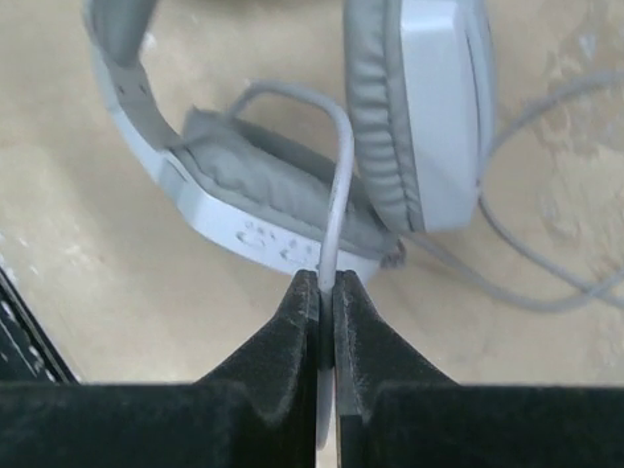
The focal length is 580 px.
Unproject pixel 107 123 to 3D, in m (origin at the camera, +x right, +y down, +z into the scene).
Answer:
(-0.152, -0.082, 0.431)

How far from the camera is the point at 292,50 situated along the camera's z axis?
0.434m

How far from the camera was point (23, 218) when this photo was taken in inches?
16.80

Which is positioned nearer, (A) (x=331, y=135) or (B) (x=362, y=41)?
(B) (x=362, y=41)

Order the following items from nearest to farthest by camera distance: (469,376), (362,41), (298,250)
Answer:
(362,41) → (298,250) → (469,376)

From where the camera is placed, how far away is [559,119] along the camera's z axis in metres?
0.431

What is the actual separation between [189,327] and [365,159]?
0.244 meters

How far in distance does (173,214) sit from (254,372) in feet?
1.178

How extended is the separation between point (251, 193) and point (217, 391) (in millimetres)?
214

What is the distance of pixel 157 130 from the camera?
0.286 m

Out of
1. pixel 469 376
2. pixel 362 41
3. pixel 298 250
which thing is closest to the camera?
pixel 362 41

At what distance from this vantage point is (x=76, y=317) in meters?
0.422

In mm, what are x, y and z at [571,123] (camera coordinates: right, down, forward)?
(200, -85, 431)

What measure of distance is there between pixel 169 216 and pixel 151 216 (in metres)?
0.014

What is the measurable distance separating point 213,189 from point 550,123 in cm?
29.8

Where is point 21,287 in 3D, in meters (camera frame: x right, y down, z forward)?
(-0.210, 0.039, 0.423)

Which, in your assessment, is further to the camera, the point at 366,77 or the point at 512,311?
the point at 512,311

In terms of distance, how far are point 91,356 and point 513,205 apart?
0.330 metres

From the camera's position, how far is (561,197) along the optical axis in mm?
428

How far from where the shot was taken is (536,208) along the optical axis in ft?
1.402

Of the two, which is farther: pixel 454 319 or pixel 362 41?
pixel 454 319

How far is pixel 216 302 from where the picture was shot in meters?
0.423

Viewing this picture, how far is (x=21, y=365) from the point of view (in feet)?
1.365
